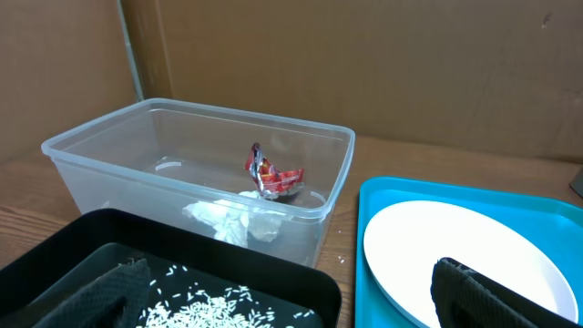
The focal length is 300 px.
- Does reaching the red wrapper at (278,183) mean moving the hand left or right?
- Left
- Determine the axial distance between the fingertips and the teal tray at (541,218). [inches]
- About 9.9 inches
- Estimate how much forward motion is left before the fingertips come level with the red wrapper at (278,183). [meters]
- About 0.228 meters
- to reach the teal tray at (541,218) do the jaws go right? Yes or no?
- Yes
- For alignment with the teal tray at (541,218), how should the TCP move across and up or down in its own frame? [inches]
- Right 13.2 inches, down 6.5 inches
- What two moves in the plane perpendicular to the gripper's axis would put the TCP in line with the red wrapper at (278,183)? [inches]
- Left 0.6 inches, down 3.9 inches
